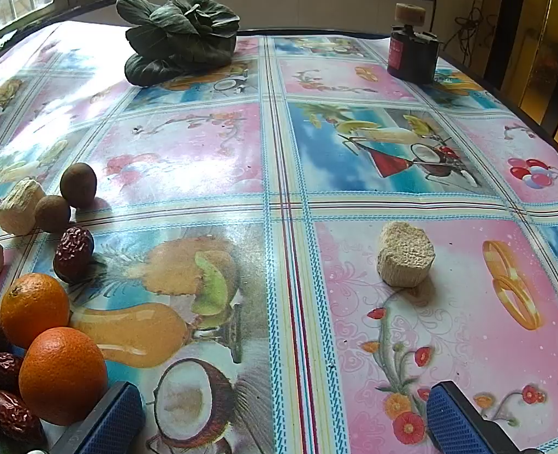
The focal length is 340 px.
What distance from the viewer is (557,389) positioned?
0.10 meters

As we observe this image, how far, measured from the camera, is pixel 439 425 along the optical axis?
86mm

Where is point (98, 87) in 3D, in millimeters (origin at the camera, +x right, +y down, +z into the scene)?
(-217, -183, 348)

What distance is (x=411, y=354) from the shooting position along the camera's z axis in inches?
4.51

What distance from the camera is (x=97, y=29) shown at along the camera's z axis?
1.365 feet

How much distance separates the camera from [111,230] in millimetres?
164

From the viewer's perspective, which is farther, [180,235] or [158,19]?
[158,19]

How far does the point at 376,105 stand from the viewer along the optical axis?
279 millimetres

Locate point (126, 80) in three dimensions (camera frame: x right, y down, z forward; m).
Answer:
(-0.185, -0.191, 0.362)

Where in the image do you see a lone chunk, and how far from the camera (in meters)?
(406, 254), 0.133 meters

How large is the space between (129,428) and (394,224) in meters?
0.13

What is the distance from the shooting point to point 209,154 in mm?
211

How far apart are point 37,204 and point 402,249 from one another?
189 millimetres

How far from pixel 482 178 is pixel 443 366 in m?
0.15

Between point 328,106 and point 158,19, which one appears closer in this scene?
point 328,106

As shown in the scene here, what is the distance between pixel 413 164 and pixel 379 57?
0.947ft

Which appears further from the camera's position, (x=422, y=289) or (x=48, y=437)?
(x=422, y=289)

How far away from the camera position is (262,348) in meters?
0.12
